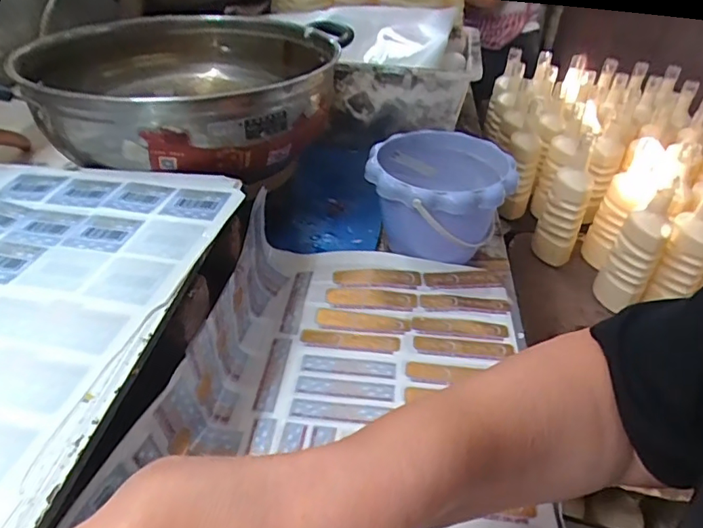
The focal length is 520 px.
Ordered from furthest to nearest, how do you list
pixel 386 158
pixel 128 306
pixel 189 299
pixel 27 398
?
pixel 386 158 > pixel 189 299 > pixel 128 306 > pixel 27 398

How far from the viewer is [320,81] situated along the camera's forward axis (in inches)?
20.16

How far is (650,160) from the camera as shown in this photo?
1.01m

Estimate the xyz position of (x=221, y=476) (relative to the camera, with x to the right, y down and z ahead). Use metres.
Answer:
(-0.044, 0.072, 0.179)

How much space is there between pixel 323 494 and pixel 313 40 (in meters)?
0.54

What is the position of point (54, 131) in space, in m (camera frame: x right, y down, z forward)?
(-0.267, -0.119, 0.475)

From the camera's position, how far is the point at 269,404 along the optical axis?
1.423 ft

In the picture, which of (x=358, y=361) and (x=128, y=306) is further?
(x=358, y=361)

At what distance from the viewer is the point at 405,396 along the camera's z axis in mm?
450

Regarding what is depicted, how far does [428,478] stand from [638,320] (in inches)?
7.38

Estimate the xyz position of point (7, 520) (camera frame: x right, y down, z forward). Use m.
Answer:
(-0.150, 0.112, 0.232)

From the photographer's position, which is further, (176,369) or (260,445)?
(260,445)

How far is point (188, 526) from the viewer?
0.548 feet

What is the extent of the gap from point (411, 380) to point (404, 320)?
75 mm

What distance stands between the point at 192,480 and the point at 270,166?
1.259 feet

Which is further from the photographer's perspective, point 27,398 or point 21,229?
point 21,229

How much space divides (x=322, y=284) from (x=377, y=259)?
66 mm

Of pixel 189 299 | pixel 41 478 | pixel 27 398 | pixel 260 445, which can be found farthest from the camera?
pixel 260 445

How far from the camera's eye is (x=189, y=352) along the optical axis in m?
0.37

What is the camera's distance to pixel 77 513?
309 mm

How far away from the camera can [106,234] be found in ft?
1.30

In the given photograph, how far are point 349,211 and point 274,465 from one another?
51.8 cm

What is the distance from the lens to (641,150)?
96.8cm
